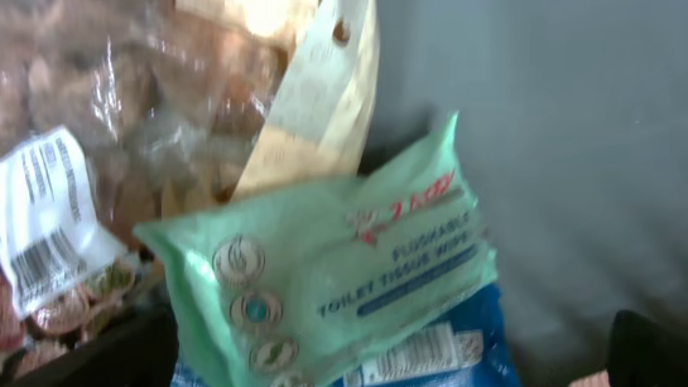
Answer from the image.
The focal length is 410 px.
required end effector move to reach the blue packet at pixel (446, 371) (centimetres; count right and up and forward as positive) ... +2.3, -5.7, +3.7
